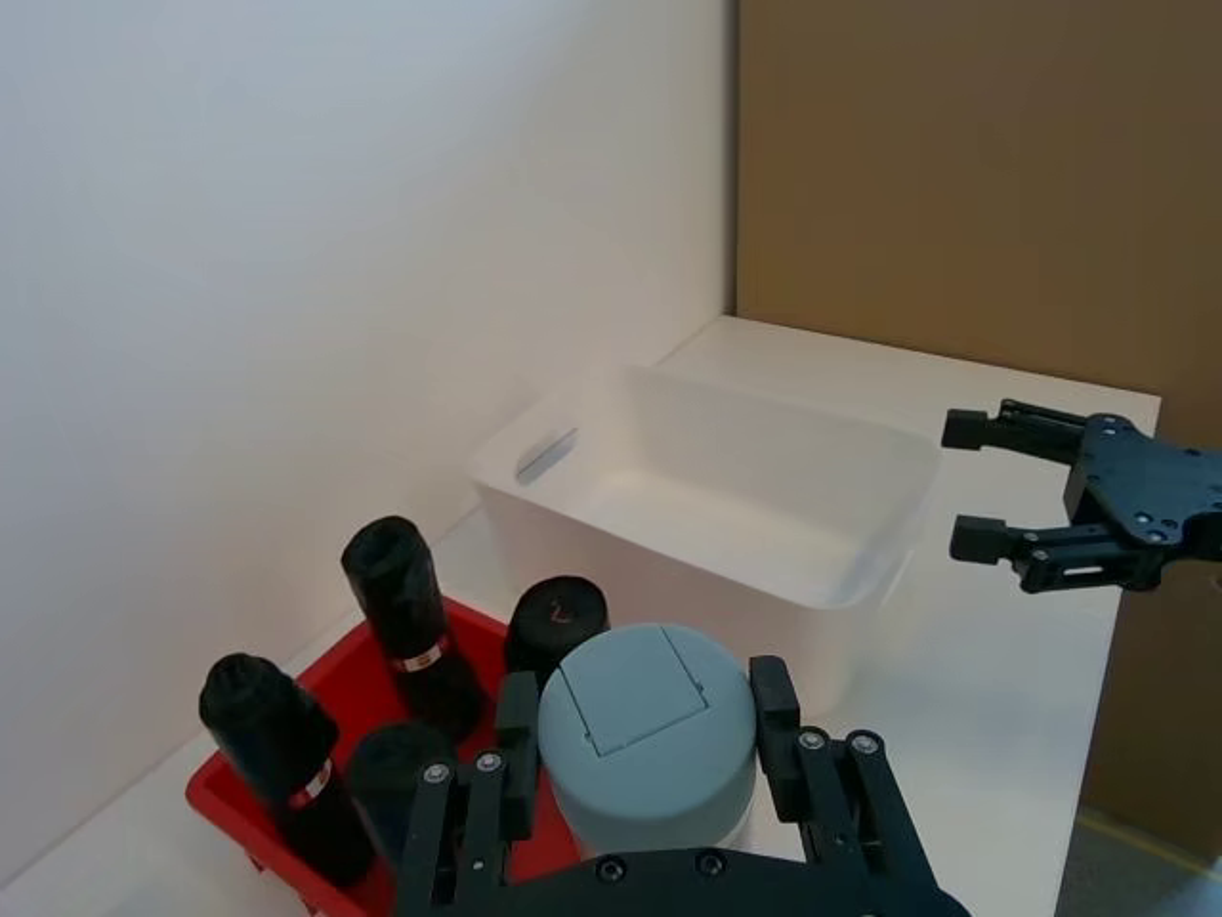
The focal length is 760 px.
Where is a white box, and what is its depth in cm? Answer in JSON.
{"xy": [753, 520], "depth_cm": 63.6}
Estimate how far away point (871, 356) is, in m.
0.866
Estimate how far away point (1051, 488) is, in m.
0.649
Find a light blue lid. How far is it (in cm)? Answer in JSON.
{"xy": [646, 711], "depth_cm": 17.0}
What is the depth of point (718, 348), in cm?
91.1
